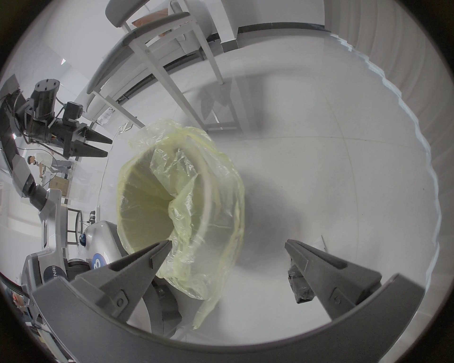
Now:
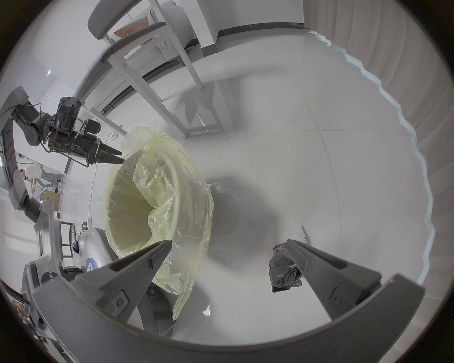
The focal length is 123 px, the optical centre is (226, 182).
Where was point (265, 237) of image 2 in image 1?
[284, 243]
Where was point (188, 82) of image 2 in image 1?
[207, 76]
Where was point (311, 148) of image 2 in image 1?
[335, 155]
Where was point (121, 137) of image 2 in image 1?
[136, 128]
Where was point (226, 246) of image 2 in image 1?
[243, 250]
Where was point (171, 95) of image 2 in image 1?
[189, 89]
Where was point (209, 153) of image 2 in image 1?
[230, 151]
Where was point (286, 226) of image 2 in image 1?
[308, 233]
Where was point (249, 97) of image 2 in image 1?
[272, 96]
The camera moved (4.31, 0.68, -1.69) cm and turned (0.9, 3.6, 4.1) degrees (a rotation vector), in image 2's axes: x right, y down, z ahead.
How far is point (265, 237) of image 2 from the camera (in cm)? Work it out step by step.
Match in image 1: (284, 243)
Lens distortion: too large to triangulate
Depth by eye ≈ 33.1 cm
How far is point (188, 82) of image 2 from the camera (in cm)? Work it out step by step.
Match in image 1: (207, 76)
Lens distortion: too large to triangulate
Depth by eye ≈ 69.9 cm
